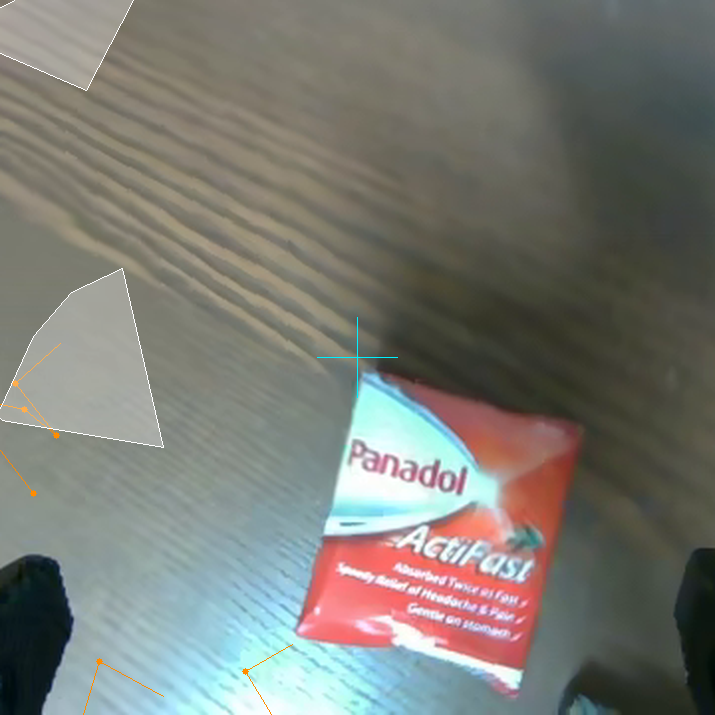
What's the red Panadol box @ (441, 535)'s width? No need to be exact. ~0.07 m.
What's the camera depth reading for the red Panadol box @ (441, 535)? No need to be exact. ~0.19 m.
